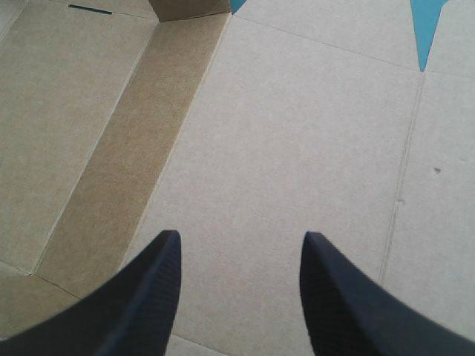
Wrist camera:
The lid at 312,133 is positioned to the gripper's right.
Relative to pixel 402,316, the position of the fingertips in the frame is higher.
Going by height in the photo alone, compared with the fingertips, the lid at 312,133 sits higher.
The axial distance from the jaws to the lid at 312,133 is 0.206m.
